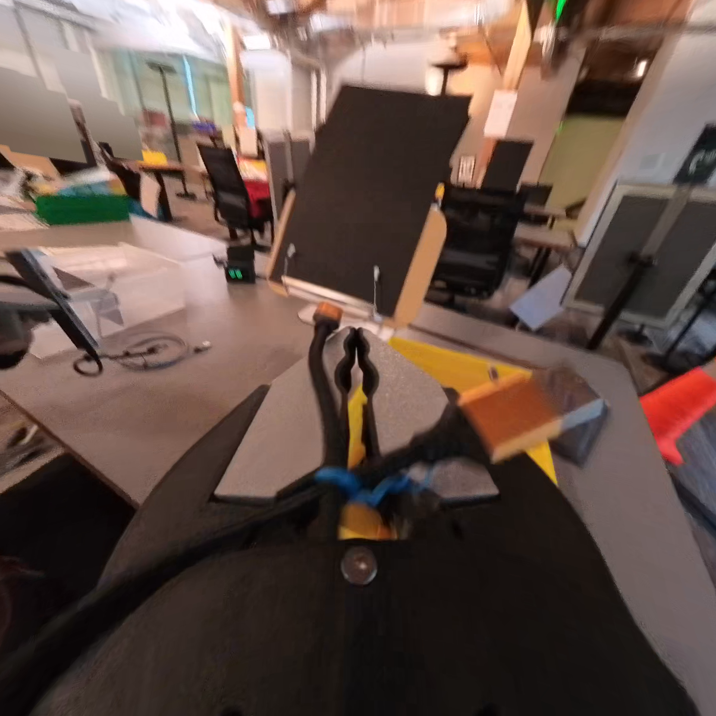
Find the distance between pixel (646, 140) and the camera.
478.6 centimetres.
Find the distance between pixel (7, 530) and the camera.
42.0 centimetres.
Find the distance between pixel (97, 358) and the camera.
32.3 centimetres.
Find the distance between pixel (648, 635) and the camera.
27.5 centimetres.
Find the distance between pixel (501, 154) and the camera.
246.1 centimetres.
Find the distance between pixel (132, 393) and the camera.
45.8 centimetres.
